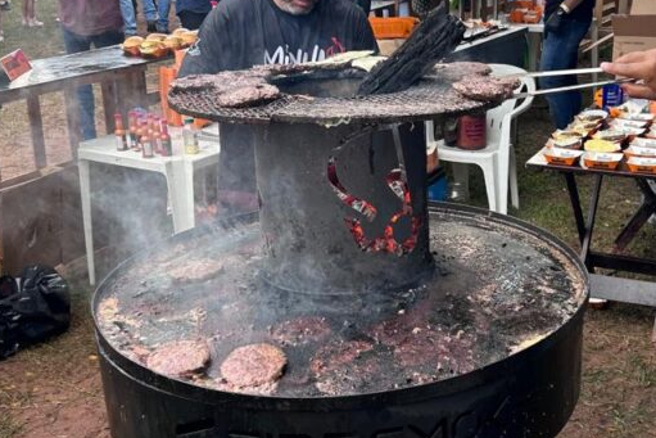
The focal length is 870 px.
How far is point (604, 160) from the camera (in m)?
5.277
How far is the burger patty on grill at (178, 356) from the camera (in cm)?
226.2
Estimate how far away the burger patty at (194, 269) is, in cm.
292.0
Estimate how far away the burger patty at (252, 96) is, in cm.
234.4
